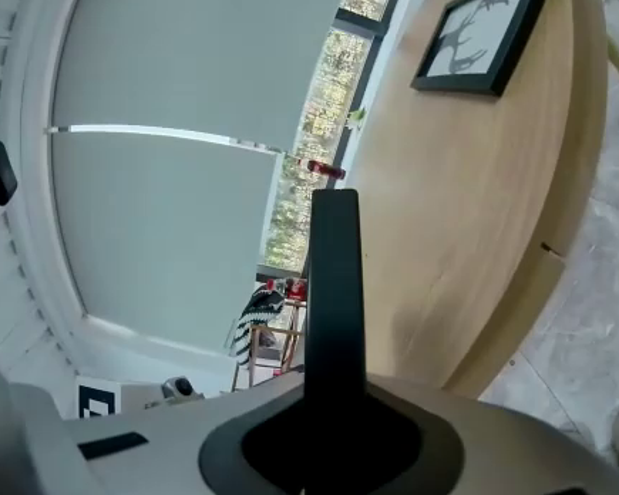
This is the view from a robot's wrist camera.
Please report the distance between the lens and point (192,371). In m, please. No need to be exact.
1.73 m
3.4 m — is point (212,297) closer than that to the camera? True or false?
True
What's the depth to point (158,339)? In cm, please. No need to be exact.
181 cm
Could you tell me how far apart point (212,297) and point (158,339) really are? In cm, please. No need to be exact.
92 cm
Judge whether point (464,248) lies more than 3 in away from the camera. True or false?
True
